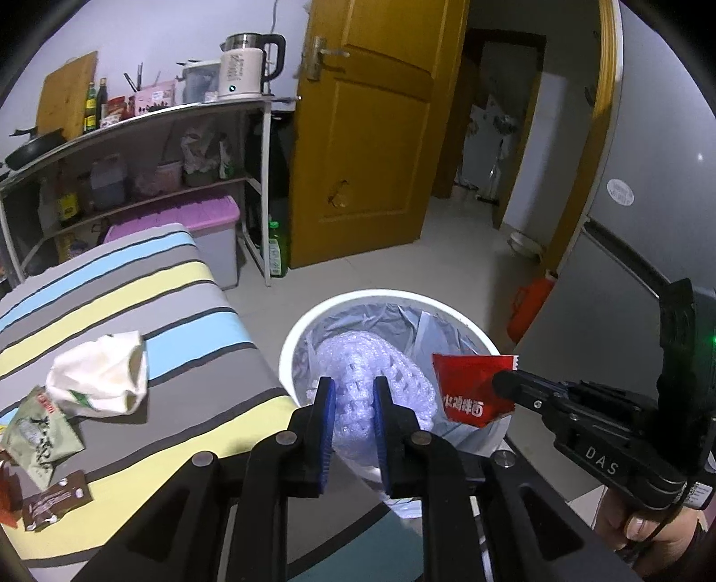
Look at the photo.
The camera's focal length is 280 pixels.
Query: What is the depth value of the yellow door at (381, 134)? No need to be exact.
Result: The depth is 100 cm.
Query: What is the depth value of pixel (182, 169)? No need to be exact.
Result: The depth is 83 cm.
Query: What is the depth value of pixel (372, 323)? No need to be exact.
Result: The depth is 37 cm.
Query: What is the depth value of pixel (450, 326)? No need to be exact.
Result: The depth is 34 cm.
Query: What is the depth value of pixel (264, 292)? No need to be exact.
Result: The depth is 106 cm.
Query: What is the depth value of pixel (475, 227)? No need to be exact.
Result: The depth is 210 cm.
Query: How much larger is the depth of pixel (317, 216) than that of pixel (360, 386)? No need to be exact.
Result: Depth difference is 98 cm.
